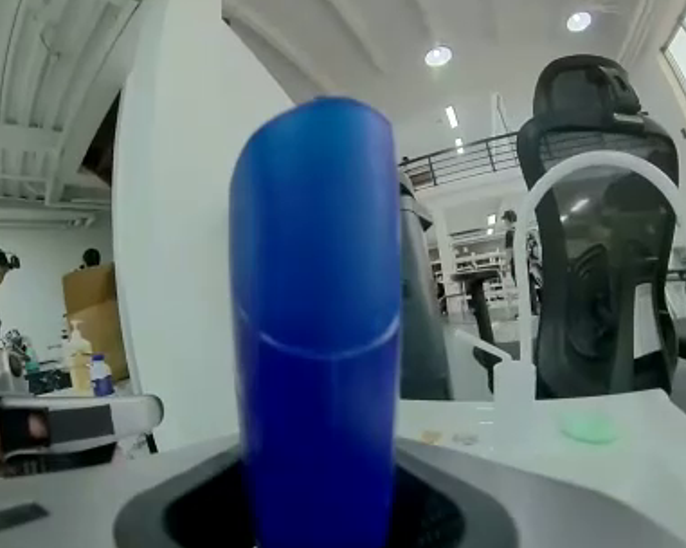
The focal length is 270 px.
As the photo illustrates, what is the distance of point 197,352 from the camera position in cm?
58.8

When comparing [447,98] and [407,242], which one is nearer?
[407,242]

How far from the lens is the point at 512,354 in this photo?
0.751 m

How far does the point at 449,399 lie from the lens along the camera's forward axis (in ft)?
2.285

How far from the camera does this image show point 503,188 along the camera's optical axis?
4.686 meters

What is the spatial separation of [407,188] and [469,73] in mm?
5862

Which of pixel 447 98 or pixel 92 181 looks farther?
pixel 447 98

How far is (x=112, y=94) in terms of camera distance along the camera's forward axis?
1398 millimetres

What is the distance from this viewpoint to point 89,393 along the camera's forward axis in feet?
2.330

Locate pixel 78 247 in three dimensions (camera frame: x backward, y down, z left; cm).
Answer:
(-280.9, -45.2, 366.1)

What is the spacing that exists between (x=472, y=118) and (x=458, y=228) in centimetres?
239.5

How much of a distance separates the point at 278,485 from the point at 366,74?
6522mm

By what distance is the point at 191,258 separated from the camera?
62.1 cm

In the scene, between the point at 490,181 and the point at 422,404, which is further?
the point at 490,181

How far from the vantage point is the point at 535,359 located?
0.563 metres

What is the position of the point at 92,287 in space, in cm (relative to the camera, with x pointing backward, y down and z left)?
(-116.7, 4.8, 139.7)

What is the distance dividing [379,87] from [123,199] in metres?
6.028

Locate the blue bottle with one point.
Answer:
[315,365]
